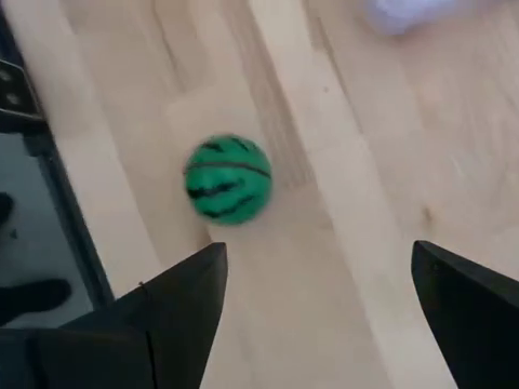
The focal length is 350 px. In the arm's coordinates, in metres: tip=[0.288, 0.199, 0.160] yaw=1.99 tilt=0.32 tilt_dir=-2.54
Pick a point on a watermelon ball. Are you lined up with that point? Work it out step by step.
Watermelon ball: at (229, 166)
Spot straight below the gripper: (310, 211)
Offset right in the image ≈ -0.051 m
Offset up in the image ≈ 0.033 m
Image right, in the arm's axes = (cos(yaw), sin(yaw)) = (cos(1.99), sin(1.99)) = (-0.407, 0.913)
Image up, in the arm's axes = (-sin(yaw), cos(yaw)) = (-0.913, -0.407)
Move = offset right × image right + offset up × image up = -0.051 × (-0.407, 0.913) + 0.033 × (-0.913, -0.407) = (-0.009, -0.060) m
New position = tip + move = (0.288, 0.199) + (-0.009, -0.060) = (0.279, 0.139) m
Length of the move = √((-0.009)² + (-0.060)²) = 0.061 m
Lined up (within 0.02 m)? 0.061 ≥ 0.02, so no
